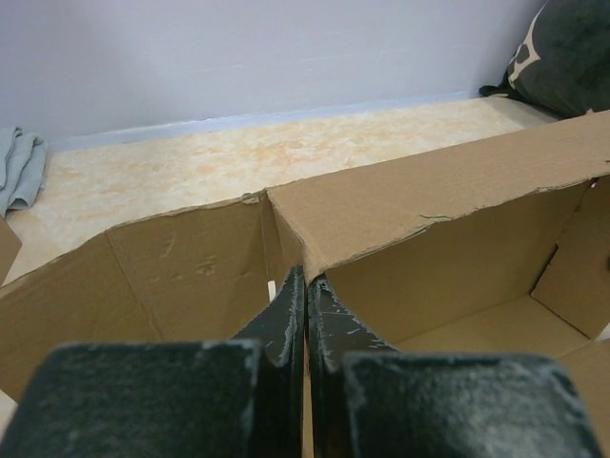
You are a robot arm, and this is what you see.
**Question:** What's the range from the camera to the point at (63,157) in cm? No need to be exact. Say it as you would aloud.
**Answer:** Fifty-six centimetres.

**Question:** What's the range from the camera to the point at (294,250) in cm? No need to be exact. Say it as you would aloud.
**Answer:** Fifteen centimetres.

**Question:** What's the range from the camera to the point at (590,343) in cm? No need to be exact. Say it as you would aloud.
**Answer:** Twenty-nine centimetres.

**Question:** What's the range from the camera to the point at (400,253) in cm? No need to be exact. Say it as you would aloud.
**Answer:** Twenty-three centimetres.

